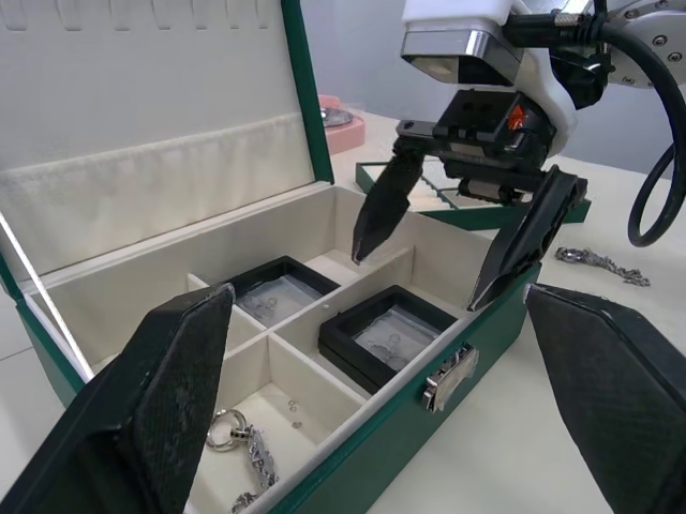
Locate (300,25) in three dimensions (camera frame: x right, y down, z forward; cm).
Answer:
(-3.2, -17.3, 31.4)

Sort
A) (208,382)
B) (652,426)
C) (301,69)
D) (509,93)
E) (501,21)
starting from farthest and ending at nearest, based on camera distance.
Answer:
(301,69) > (509,93) > (501,21) > (208,382) > (652,426)

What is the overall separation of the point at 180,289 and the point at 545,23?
0.759ft

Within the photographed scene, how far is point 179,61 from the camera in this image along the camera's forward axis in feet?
0.879

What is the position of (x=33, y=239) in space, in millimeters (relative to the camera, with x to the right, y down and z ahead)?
(-161, -9, 219)

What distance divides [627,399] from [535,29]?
140 mm

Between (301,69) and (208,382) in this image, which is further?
(301,69)

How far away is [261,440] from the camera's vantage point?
20.0 centimetres

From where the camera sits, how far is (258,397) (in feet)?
0.719

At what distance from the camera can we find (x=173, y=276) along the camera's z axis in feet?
0.843

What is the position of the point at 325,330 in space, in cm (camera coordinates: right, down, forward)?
(-1.1, 4.4, 25.3)

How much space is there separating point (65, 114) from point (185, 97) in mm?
72

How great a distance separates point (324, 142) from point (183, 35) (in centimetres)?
12.4

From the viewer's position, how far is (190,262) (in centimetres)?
26.4

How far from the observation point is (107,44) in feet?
0.778

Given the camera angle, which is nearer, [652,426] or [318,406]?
[652,426]

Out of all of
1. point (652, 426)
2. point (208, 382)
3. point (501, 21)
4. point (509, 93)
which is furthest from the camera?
point (509, 93)

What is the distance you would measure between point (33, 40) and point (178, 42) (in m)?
0.079

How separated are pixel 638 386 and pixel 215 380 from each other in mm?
76

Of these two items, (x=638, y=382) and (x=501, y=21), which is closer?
(x=638, y=382)

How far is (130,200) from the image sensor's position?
253mm

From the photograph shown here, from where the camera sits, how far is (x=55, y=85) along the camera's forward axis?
0.221 m

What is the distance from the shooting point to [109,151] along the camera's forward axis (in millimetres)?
243
